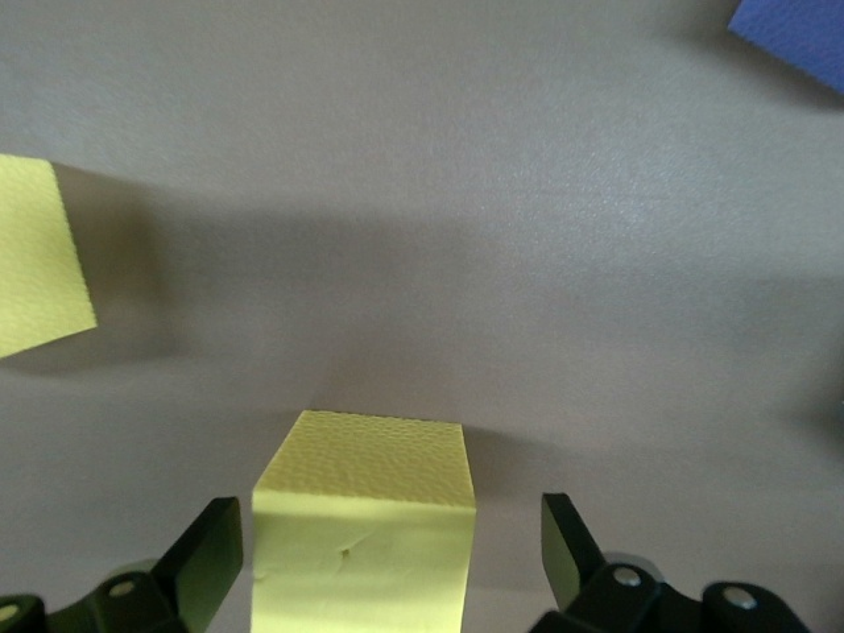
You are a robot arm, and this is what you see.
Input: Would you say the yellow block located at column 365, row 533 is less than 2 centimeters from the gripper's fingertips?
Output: no
